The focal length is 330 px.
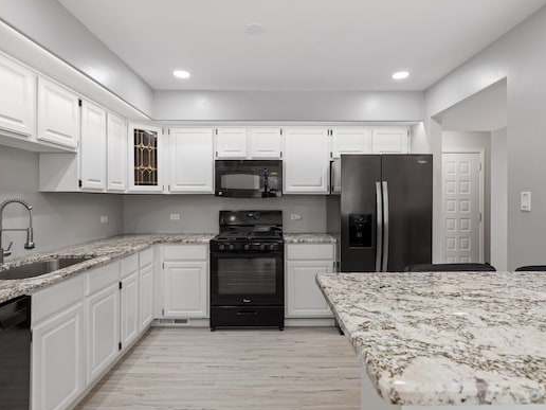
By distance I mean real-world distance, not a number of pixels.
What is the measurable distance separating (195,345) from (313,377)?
1.16 meters

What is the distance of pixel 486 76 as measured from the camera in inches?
101

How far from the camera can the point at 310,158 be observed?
376 centimetres

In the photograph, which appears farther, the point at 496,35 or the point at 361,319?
the point at 496,35

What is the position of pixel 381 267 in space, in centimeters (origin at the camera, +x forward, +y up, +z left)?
(322, -61, -106)

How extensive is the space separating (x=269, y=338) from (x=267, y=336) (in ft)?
0.18

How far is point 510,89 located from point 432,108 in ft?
3.74

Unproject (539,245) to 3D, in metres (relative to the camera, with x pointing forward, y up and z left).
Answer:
(2.09, -0.26, -1.70)

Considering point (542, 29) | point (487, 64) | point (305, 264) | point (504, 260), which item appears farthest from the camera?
point (504, 260)

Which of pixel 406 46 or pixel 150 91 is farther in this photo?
pixel 150 91

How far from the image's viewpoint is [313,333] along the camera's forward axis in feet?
11.0

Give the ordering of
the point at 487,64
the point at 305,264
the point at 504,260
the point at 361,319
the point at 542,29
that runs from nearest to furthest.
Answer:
1. the point at 361,319
2. the point at 542,29
3. the point at 487,64
4. the point at 305,264
5. the point at 504,260

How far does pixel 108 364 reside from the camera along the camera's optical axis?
2.42m

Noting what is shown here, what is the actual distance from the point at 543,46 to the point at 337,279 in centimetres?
205

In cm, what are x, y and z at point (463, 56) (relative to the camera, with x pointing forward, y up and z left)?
(273, 124, -160)

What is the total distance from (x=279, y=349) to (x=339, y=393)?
2.58 feet

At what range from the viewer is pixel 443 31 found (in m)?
2.33

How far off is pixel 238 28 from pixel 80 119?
144cm

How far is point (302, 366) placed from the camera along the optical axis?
2684 millimetres

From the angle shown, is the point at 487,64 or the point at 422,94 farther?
the point at 422,94

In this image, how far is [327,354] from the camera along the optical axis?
9.48 ft

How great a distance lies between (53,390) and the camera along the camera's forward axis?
71.6 inches

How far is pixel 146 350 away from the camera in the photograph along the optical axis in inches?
117
